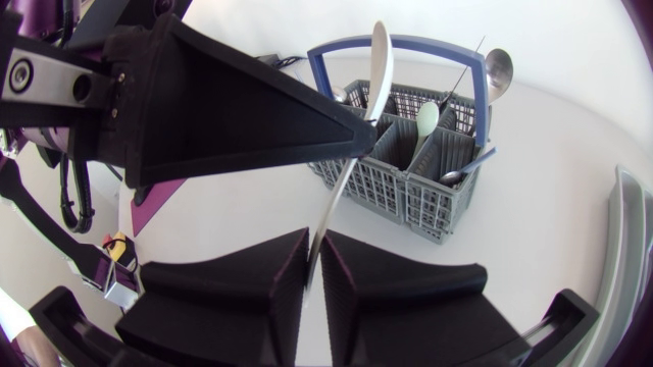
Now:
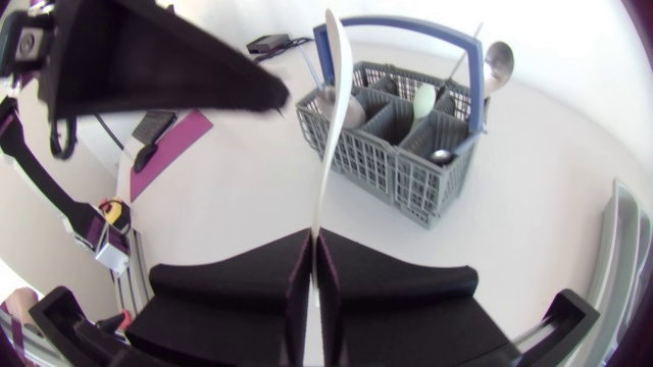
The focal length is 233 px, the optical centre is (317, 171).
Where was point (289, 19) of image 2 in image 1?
[278, 40]
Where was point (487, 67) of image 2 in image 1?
[487, 78]
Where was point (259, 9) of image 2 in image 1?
[247, 31]
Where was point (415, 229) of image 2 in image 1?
[427, 246]
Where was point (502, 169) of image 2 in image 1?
[507, 175]
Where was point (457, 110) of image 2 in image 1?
[459, 122]
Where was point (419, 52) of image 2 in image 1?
[411, 62]
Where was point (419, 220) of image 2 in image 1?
[431, 237]
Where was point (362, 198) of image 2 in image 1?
[372, 220]
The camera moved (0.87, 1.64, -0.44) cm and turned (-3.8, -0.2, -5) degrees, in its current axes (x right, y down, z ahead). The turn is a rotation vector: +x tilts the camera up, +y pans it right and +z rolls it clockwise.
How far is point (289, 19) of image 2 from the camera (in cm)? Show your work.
Match in image 1: (278, 40)
Lens distortion: too large to triangulate
Estimated depth: about 89.2 cm
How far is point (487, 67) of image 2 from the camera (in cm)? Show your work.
Match in image 1: (487, 78)
Lens distortion: too large to triangulate
Estimated depth: about 20.1 cm
